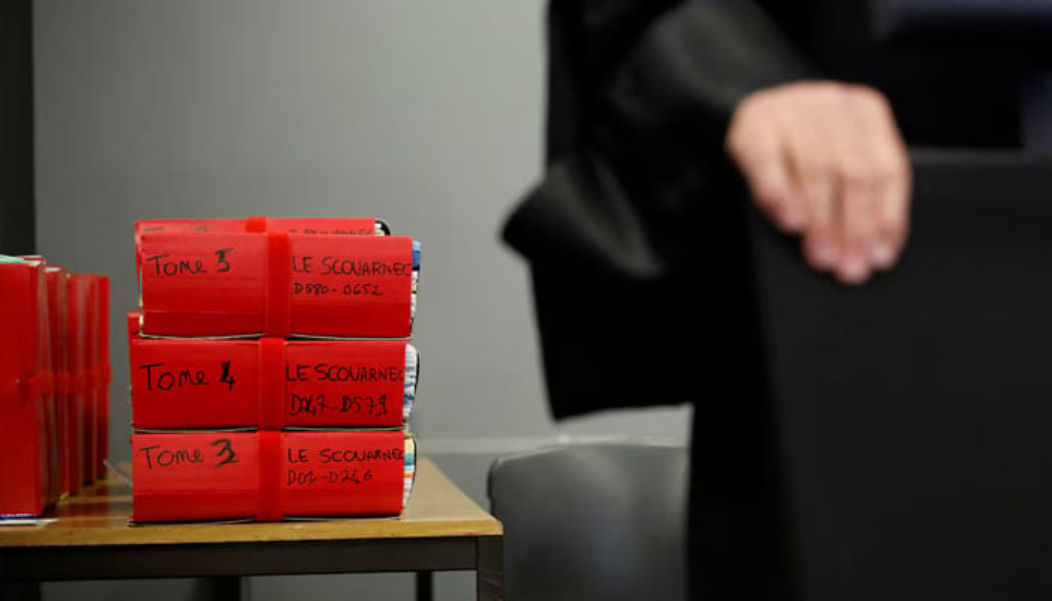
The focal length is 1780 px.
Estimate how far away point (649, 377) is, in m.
1.158
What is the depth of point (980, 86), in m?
1.113
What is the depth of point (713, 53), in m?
1.120
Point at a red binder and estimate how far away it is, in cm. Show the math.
Location: (266, 382)
Endpoints: (131, 382), (414, 379)
Span in the image = sqrt((414 - 131)^2 + (382 - 379)^2) = 283 px
Physical span: about 32.8 cm
Depth = focal length * physical span / span in the image = 1780 * 32.8 / 283 = 206.3 cm
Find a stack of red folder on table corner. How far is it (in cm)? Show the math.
Location: (272, 368)
Endpoints: (245, 519), (299, 221)
Span in the image = sqrt((299 - 245)^2 + (519 - 221)^2) = 303 px
Physical span: about 35.2 cm
Depth = focal length * physical span / span in the image = 1780 * 35.2 / 303 = 206.8 cm
